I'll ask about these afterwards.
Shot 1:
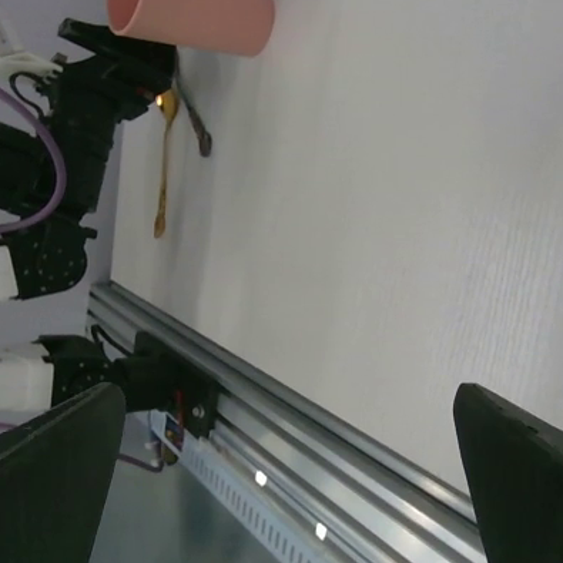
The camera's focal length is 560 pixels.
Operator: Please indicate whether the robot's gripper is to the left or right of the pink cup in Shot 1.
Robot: right
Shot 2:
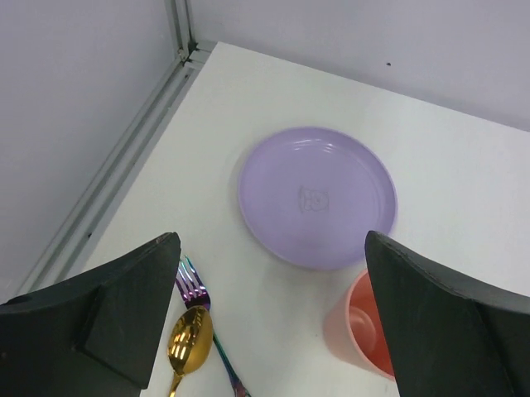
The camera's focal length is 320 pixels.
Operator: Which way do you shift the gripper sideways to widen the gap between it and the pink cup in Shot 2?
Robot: left
